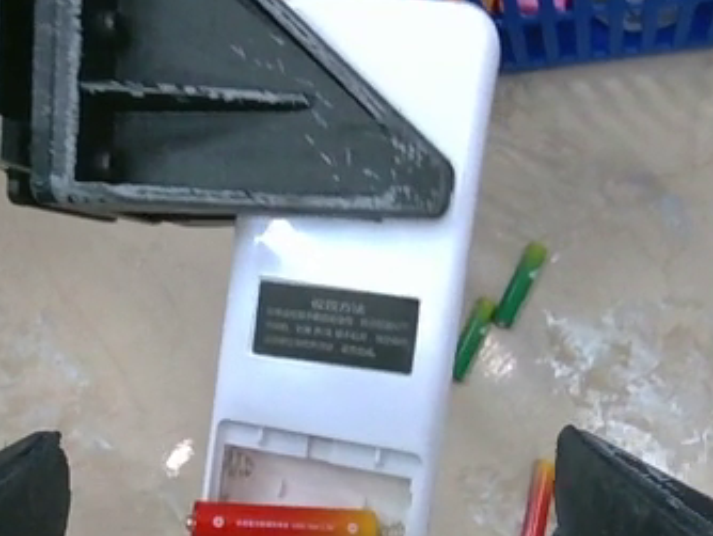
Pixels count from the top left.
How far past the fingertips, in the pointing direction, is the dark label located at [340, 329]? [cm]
About 4.2 cm, forward only.
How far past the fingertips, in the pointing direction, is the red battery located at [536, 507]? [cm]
About 10.6 cm, forward only.
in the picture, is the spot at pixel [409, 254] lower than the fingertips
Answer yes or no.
No.
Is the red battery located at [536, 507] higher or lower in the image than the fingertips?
In the image, the red battery located at [536, 507] appears lower than the fingertips.
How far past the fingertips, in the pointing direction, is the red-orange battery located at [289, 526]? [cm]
About 1.0 cm, forward only.
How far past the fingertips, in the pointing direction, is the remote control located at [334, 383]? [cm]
About 3.4 cm, forward only.
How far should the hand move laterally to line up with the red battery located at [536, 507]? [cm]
Around 10.1 cm right.
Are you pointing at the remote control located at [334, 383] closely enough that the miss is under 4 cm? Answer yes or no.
Yes.
